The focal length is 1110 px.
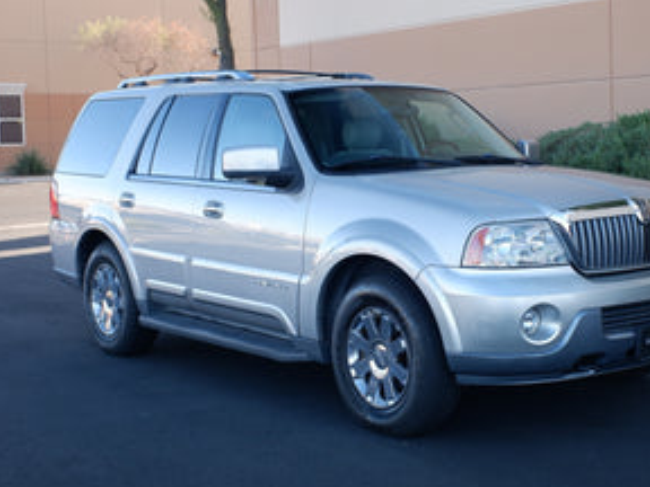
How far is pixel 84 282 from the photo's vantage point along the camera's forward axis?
858 cm

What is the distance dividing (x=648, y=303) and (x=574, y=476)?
1.06m

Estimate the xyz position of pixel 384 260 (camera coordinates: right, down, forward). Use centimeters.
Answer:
(32, 9, 584)

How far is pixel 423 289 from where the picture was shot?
5.51 meters

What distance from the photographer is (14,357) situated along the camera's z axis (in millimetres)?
8373

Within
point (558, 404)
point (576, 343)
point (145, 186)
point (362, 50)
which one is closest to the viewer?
point (576, 343)

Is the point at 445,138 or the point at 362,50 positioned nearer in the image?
the point at 445,138

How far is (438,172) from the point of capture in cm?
634

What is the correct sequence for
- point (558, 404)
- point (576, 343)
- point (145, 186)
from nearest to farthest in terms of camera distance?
point (576, 343), point (558, 404), point (145, 186)

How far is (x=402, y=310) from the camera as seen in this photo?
5.60 m

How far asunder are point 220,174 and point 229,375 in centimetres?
139

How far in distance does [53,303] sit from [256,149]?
532cm

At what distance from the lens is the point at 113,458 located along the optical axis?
5.68 m

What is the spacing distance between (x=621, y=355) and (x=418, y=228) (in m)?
1.21

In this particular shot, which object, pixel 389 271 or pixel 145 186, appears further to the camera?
pixel 145 186

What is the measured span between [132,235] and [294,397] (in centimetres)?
184

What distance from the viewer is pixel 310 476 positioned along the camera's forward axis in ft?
17.2

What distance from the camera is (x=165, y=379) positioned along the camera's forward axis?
7.45m

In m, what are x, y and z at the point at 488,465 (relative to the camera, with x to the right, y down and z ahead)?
(0.79, 1.07, 5.29)

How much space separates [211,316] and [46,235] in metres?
11.5

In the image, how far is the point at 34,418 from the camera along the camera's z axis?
21.5 ft

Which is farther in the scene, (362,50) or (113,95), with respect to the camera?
(362,50)

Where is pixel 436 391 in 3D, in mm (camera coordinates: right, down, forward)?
(564, 746, 5561)
